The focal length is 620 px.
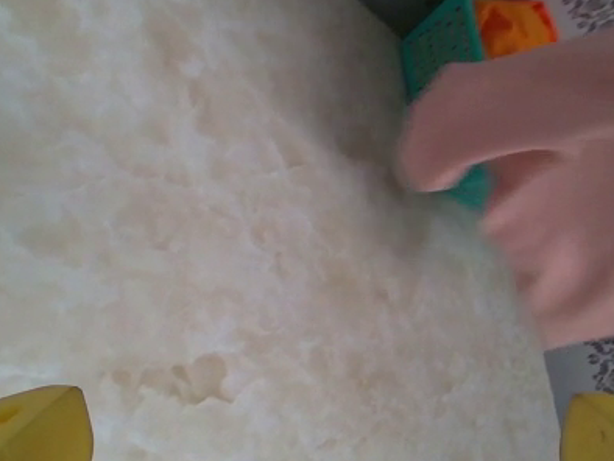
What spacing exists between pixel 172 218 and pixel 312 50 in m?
0.262

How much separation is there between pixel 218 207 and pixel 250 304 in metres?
0.064

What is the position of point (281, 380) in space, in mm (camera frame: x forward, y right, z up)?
(392, -16, -94)

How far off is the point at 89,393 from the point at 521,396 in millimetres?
542

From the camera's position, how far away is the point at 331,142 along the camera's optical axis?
528mm

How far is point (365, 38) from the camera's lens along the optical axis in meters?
0.649

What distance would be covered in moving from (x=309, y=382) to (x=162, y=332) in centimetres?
12.2

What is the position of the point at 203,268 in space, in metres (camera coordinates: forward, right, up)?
(0.366, -0.061, -0.022)

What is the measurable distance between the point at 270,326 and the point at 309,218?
0.102m

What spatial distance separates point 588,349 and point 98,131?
0.731 meters

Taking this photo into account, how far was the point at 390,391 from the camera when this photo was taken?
0.486m

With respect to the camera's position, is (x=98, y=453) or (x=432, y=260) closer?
(x=98, y=453)

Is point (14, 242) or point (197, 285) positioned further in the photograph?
point (197, 285)

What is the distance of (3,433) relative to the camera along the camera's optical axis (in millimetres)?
76

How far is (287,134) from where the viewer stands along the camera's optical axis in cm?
47.7

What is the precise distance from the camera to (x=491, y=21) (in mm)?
646

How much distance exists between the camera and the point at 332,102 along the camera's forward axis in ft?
1.810

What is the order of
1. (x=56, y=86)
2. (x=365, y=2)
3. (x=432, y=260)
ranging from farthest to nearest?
(x=365, y=2) > (x=432, y=260) > (x=56, y=86)

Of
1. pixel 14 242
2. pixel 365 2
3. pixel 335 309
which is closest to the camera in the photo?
pixel 14 242

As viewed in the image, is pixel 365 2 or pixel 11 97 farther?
pixel 365 2

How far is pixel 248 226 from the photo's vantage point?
0.410 m

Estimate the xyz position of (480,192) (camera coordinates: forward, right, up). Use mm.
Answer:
(651, 186, 41)

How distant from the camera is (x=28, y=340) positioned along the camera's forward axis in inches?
10.71
